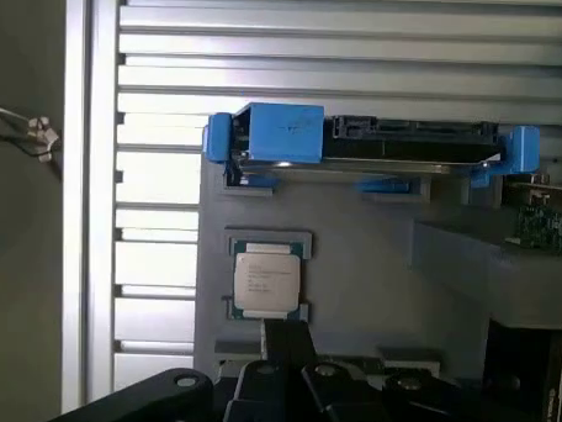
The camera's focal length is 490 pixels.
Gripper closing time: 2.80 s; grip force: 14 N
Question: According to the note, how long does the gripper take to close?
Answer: 2.80 s

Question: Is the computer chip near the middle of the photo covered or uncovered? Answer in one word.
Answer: Uncovered

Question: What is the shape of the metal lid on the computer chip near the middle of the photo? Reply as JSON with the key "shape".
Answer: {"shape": "square with rounded corners"}

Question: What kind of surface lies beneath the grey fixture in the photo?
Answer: It is a silvery metal surface made of parallel slats with grooves between them.

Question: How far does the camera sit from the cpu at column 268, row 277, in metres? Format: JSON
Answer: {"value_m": 0.316}

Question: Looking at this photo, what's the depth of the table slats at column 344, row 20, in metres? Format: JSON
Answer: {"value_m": 0.328}

